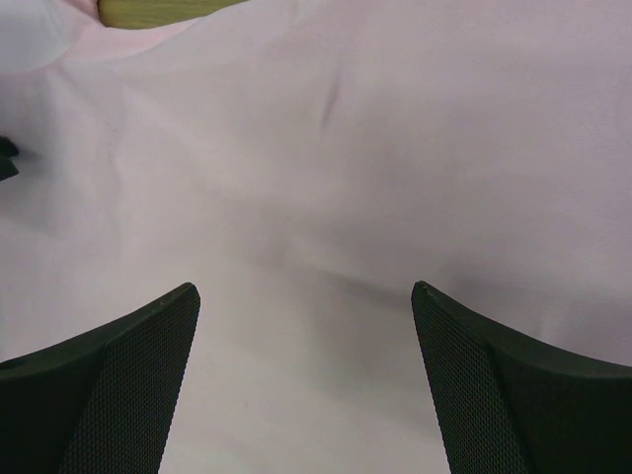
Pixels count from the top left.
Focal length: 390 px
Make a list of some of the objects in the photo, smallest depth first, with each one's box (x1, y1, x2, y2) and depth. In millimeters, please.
1. white cloth: [0, 0, 632, 474]; 191 mm
2. black plastic part: [0, 136, 19, 182]; 290 mm

